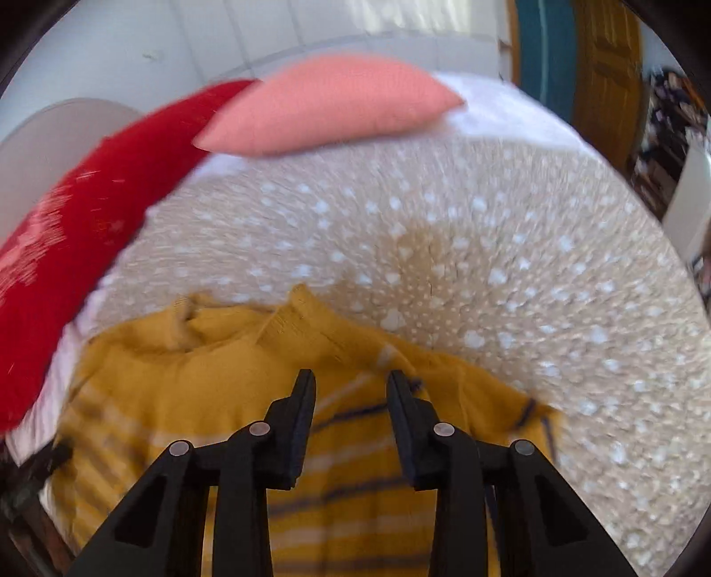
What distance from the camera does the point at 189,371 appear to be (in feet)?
0.580

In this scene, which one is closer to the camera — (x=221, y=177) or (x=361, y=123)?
(x=361, y=123)

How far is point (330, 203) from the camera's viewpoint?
28.0 cm

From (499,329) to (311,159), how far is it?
1.106 feet

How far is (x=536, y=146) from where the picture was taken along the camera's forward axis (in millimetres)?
297

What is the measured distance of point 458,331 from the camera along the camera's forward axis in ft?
0.574

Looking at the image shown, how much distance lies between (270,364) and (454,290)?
0.138 meters

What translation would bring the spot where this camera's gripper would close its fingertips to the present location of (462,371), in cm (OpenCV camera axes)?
(6.0, 0.0, 0.9)

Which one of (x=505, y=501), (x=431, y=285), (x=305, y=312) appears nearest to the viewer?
(x=505, y=501)

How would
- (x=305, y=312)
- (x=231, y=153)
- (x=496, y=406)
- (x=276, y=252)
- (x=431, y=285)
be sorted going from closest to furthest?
(x=496, y=406) < (x=305, y=312) < (x=431, y=285) < (x=276, y=252) < (x=231, y=153)

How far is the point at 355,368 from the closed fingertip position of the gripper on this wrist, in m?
0.019

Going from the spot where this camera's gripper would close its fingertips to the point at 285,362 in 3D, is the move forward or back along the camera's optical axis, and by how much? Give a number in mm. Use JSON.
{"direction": "forward", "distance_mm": 31}

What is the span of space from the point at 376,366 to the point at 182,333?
176 mm

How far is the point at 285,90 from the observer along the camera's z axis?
11.78 inches

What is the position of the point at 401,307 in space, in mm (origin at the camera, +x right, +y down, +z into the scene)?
(37, 1, 195)

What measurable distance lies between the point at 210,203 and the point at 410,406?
0.384 m

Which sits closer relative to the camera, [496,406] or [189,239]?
[496,406]

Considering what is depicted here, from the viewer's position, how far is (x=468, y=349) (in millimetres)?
166

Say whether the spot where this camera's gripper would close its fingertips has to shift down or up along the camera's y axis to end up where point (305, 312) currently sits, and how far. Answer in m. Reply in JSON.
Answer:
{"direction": "up", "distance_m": 0.033}

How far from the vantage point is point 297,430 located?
0.081m

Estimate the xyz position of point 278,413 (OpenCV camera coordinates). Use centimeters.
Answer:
(-2.5, 3.7, 8.7)

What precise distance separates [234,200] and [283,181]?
72mm

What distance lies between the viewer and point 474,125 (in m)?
0.368

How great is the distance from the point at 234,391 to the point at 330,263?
13.0 centimetres

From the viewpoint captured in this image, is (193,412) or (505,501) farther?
(193,412)

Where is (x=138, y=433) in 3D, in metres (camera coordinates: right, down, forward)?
(-0.174, 0.105, 0.155)

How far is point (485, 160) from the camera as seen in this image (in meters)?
0.286
